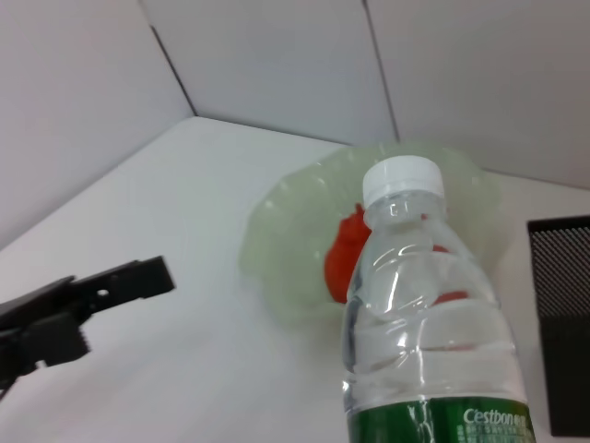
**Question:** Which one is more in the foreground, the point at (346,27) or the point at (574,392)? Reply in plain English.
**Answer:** In the comparison between the point at (346,27) and the point at (574,392), the closer to the camera is the point at (574,392).

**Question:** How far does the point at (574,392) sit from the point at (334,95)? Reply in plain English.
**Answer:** The segment joining the point at (334,95) and the point at (574,392) has a length of 412 mm.

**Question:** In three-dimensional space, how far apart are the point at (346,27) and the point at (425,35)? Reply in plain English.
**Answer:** The point at (346,27) and the point at (425,35) are 89 mm apart.

